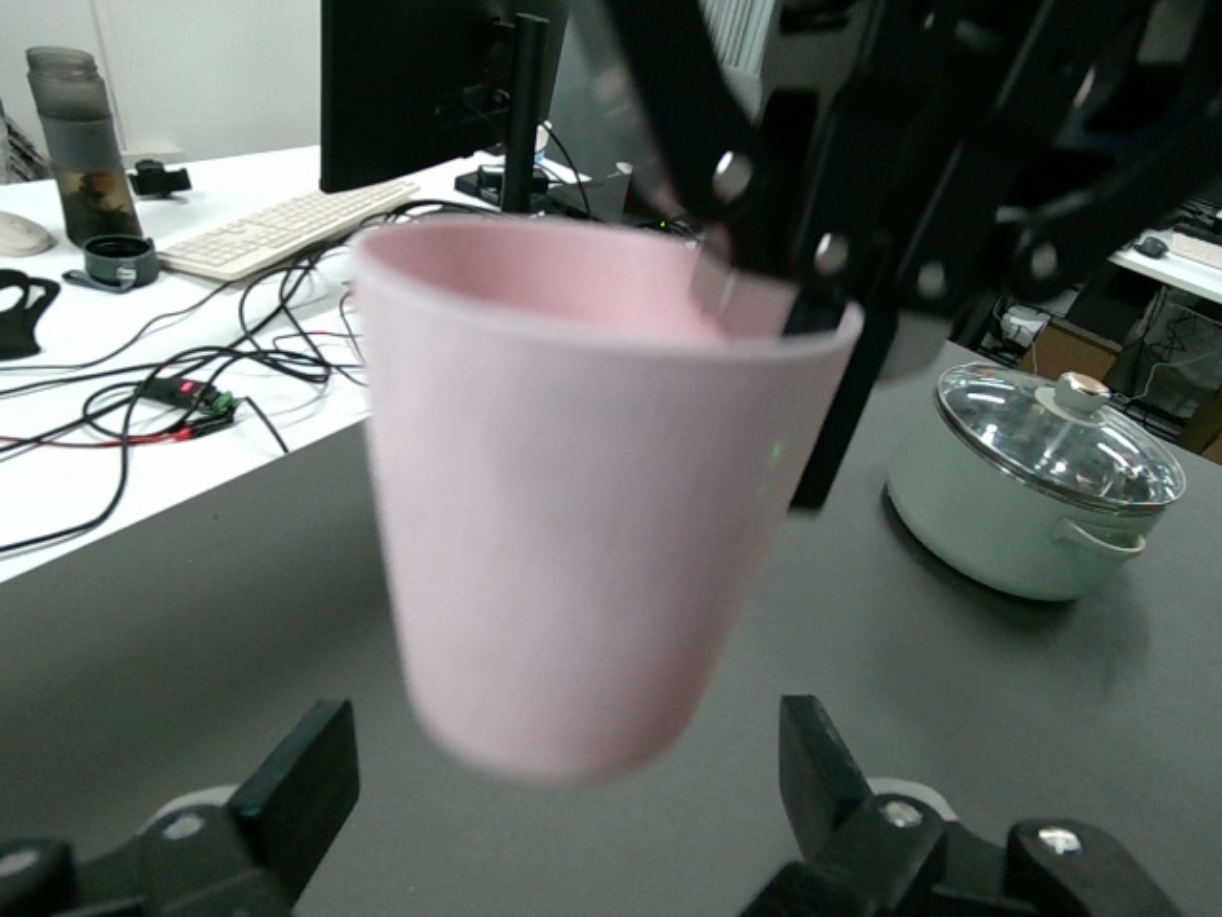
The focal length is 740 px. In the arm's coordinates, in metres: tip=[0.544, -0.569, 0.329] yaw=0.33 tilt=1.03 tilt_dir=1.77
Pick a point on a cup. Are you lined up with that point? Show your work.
Cup: at (594, 497)
Where the gripper would land if lowered vertically: (570, 746)
Gap right in the image ≈ -0.007 m (measured parallel to the ground, though from here the point appears right of the landing spot)
Gap up in the image ≈ 0.000 m
Image right, in the arm's axes = (cos(yaw), sin(yaw)) = (cos(0.33), sin(0.33)) = (0.946, 0.324)
Image up, in the arm's axes = (-sin(yaw), cos(yaw)) = (-0.324, 0.946)
Move = gap right · image right + gap up · image up = -0.007 · (0.946, 0.324) + 0.000 · (-0.324, 0.946) = (-0.007, -0.002) m
Target = tip + move = (0.544, -0.569) + (-0.007, -0.002) = (0.537, -0.571) m
Length of the move = √((-0.007)² + (-0.002)²) = 0.007 m
Lined up (within 0.02 m)? 0.007 < 0.02, so yes
